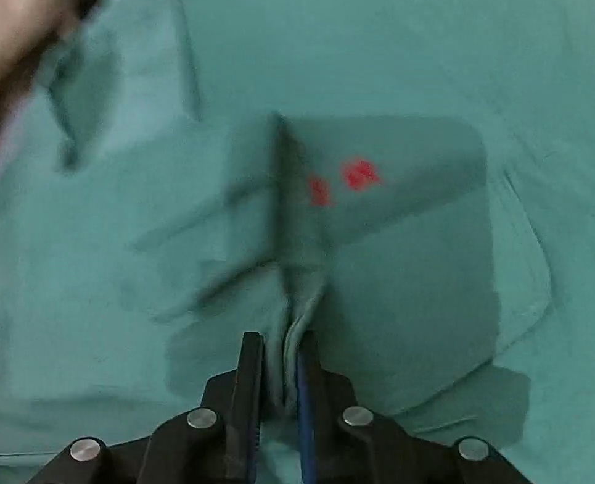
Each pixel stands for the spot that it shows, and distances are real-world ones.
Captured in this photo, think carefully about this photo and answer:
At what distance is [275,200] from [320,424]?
0.08 m

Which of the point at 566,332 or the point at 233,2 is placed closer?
the point at 566,332

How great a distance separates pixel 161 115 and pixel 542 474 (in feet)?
0.69

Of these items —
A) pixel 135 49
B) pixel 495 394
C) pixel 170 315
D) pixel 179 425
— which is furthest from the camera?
pixel 135 49

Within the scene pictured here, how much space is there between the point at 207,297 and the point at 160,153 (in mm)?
72

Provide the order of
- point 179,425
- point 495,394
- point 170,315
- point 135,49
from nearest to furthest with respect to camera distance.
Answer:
point 179,425 < point 495,394 < point 170,315 < point 135,49

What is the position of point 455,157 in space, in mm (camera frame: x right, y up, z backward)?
(54, 29, -117)

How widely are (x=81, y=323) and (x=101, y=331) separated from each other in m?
0.01

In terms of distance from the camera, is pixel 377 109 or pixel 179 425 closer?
pixel 179 425

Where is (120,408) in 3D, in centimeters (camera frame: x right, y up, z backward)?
(-7.1, -6.7, -12.9)

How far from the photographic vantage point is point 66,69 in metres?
0.22

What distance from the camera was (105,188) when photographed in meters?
0.17

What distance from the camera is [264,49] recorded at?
158 mm

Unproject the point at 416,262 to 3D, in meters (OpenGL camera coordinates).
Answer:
(0.038, -0.006, -0.115)

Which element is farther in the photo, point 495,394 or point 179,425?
point 495,394

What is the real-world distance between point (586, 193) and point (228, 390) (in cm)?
12.7

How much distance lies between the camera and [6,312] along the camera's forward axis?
17.1cm

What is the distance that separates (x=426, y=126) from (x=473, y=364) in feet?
0.27

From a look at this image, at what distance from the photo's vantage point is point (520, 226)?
10.6 centimetres

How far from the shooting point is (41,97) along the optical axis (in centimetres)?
20.9

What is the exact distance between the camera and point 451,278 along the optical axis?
0.360ft

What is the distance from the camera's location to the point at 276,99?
148 mm

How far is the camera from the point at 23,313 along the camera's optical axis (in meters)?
0.17
